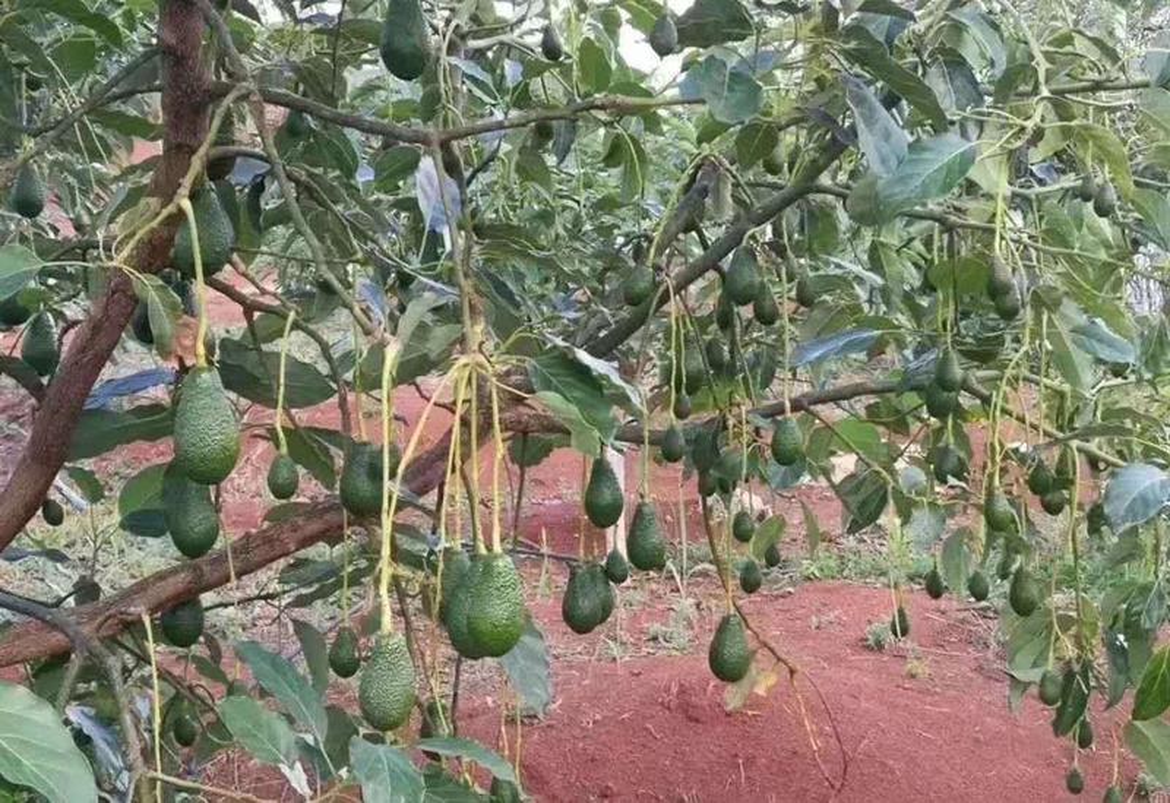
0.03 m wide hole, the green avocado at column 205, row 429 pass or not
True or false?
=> false
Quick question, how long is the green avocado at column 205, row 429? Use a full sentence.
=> From one end to the other, the green avocado at column 205, row 429 is roughly 0.1 m.
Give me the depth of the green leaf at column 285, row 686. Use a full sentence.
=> Relative to the camera, the green leaf at column 285, row 686 sits at a depth of 1.7 m.
